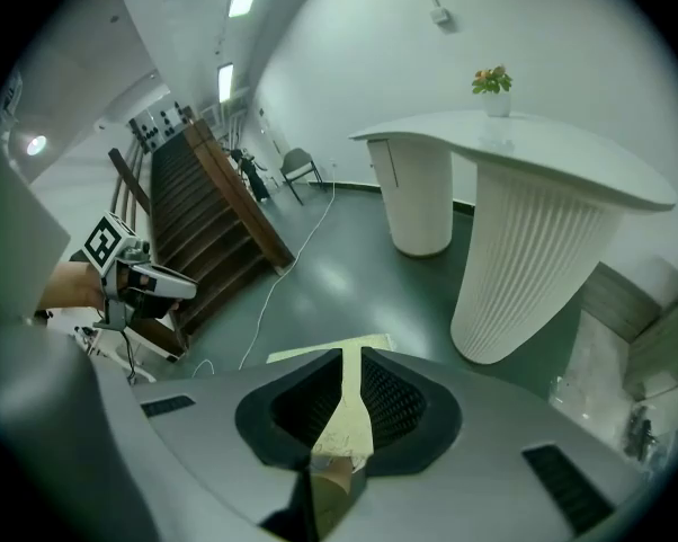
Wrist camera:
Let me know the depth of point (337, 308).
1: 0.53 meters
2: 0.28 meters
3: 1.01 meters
3: 1.01 meters

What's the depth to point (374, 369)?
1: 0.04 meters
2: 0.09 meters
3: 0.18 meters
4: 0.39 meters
2: 0.09 meters

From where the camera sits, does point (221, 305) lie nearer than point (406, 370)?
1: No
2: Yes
1: No

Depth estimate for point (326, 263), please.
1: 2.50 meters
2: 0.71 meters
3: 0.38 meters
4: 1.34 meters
4: 1.34 meters

